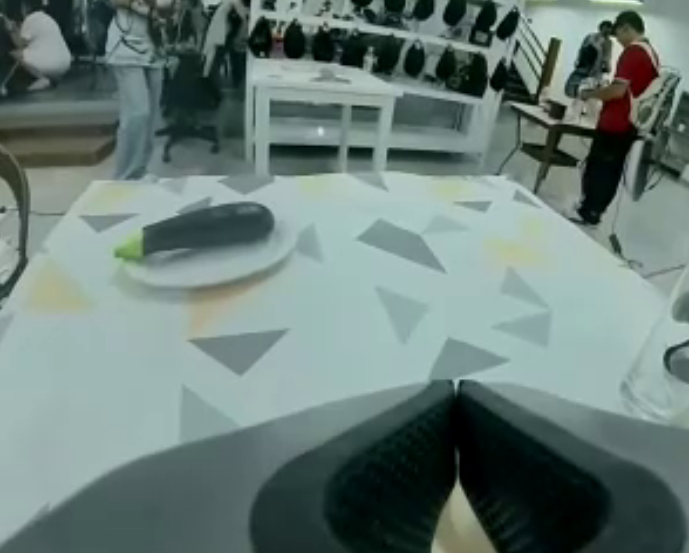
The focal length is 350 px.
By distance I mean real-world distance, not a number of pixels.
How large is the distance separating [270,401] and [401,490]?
187 millimetres

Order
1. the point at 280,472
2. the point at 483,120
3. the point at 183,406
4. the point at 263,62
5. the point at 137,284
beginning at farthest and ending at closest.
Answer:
the point at 483,120, the point at 263,62, the point at 137,284, the point at 183,406, the point at 280,472

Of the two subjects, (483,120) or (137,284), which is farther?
(483,120)

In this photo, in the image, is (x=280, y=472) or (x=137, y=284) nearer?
(x=280, y=472)

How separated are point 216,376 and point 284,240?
17.2cm

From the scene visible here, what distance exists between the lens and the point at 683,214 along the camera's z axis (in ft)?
8.03

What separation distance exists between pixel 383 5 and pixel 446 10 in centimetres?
46.2

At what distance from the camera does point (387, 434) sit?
8.1 cm

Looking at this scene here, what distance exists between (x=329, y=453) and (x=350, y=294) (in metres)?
0.27

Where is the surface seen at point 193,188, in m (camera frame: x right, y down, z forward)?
(-0.213, -0.114, 0.490)

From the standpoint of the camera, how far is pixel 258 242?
1.293 feet

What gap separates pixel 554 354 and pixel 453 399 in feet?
0.79

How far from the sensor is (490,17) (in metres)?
2.00

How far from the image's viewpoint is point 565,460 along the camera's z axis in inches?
2.38

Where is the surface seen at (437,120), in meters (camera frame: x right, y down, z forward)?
(0.844, -1.497, 3.100)

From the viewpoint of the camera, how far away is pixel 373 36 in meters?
2.08

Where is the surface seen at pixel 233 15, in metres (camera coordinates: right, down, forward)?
(-0.895, -1.762, 2.135)

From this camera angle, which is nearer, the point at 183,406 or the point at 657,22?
the point at 183,406

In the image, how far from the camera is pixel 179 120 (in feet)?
8.18

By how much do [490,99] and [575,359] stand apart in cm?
286.3

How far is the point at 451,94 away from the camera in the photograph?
235.0cm

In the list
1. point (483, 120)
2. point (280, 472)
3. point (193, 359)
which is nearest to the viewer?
point (280, 472)

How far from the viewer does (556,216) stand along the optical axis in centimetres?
51.0
